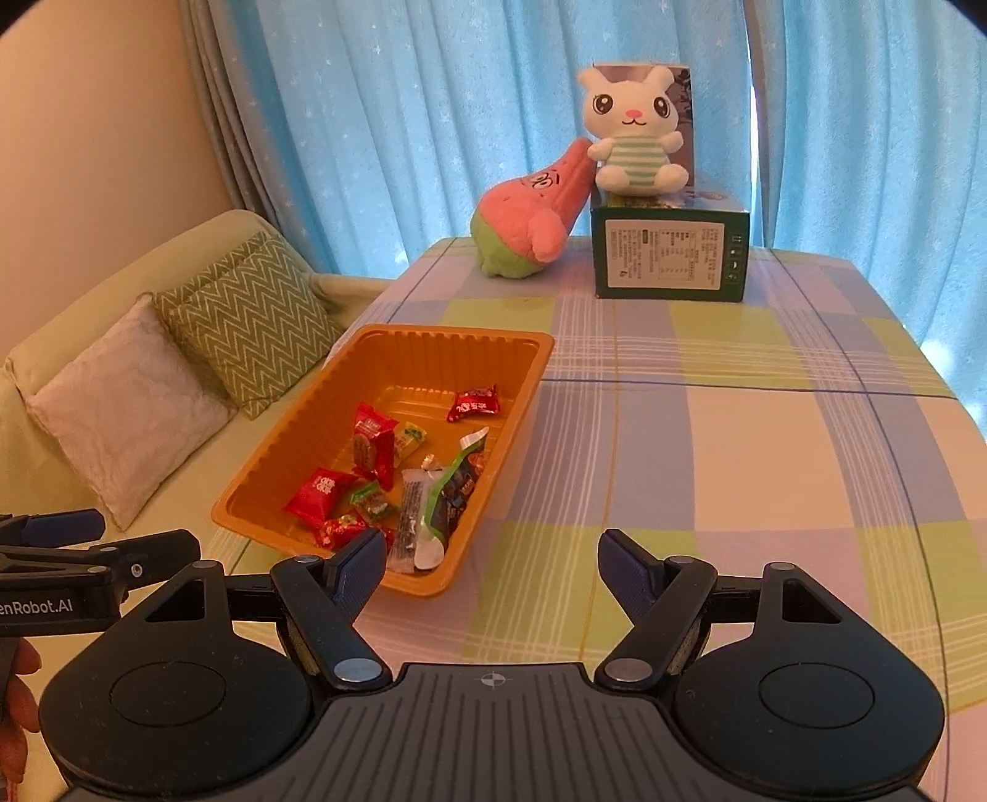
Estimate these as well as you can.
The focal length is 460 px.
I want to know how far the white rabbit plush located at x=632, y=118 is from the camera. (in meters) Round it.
Approx. 0.45 meters

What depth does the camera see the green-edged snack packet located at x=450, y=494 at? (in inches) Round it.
Approx. 12 inches

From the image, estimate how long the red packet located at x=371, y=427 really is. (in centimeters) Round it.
Approx. 6 centimeters

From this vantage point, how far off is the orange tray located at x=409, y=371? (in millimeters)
Approx. 491 millimeters

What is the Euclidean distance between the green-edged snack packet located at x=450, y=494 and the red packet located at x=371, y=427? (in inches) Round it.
Approx. 4 inches

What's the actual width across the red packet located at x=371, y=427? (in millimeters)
Approx. 36 millimeters

